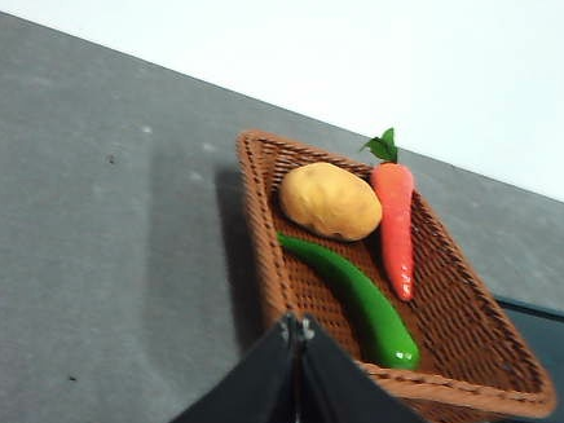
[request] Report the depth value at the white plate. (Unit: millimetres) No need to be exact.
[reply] The camera can't see the white plate from here.
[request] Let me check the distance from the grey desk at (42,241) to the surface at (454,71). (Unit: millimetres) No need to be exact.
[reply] About 635 mm apart.
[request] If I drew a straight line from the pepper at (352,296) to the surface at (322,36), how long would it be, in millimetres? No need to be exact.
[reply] 449 mm or so.
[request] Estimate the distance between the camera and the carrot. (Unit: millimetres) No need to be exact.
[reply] That's 506 mm.
